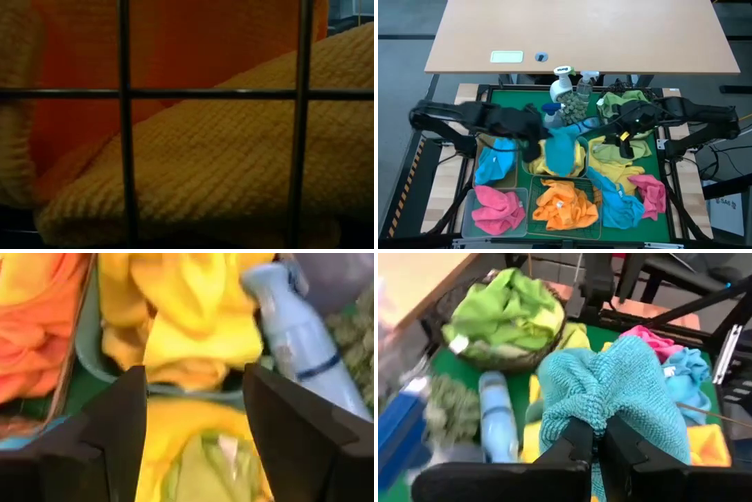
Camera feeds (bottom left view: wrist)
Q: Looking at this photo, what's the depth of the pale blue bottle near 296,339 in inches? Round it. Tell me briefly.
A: Estimated at 13 inches.
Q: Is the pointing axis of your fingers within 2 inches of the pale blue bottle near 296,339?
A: no
